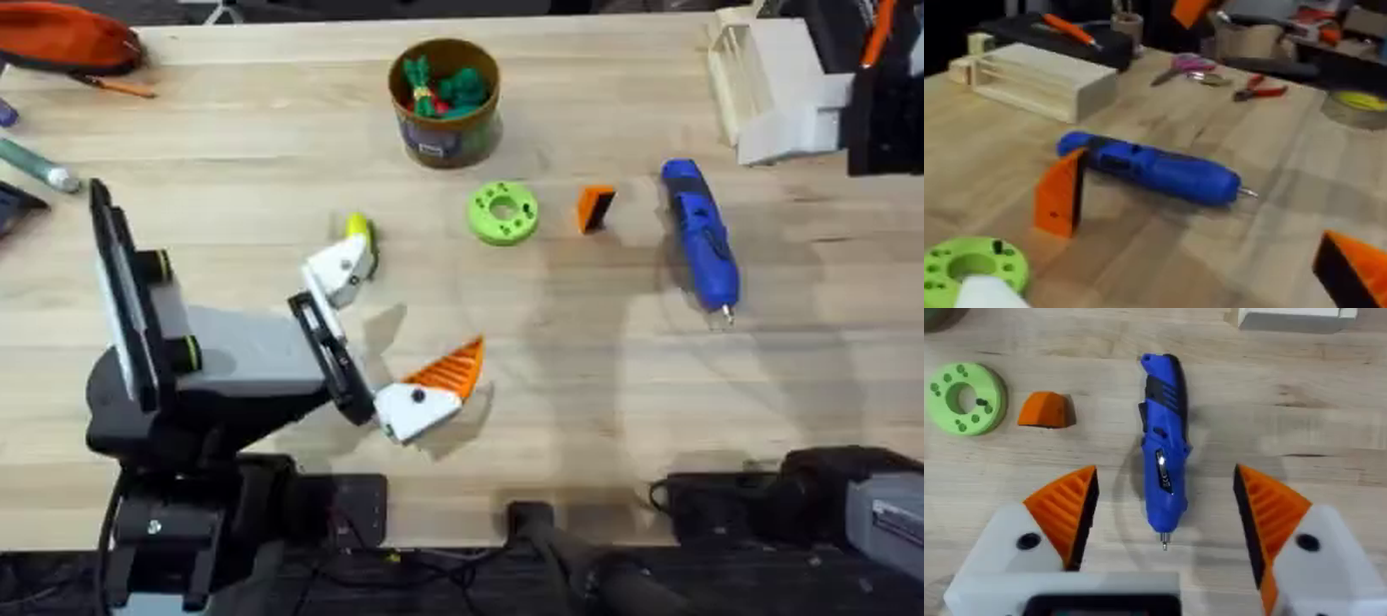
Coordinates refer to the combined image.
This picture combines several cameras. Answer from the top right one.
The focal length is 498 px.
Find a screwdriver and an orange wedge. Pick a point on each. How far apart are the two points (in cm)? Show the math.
Screwdriver: pixel (1152, 171), depth ≈ 52.6 cm
Orange wedge: pixel (1061, 193), depth ≈ 44.3 cm
Difference in the image plane ≈ 9.4 cm
Depth difference = 52.6 - 44.3 = 8.3 cm
Total distance = sqrt(difference in the image plane^2 + depth difference^2) = sqrt(9.4^2 + 8.3^2) = 12.5 cm
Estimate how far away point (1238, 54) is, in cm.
146.9
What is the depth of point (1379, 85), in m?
1.80
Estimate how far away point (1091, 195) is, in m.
0.53
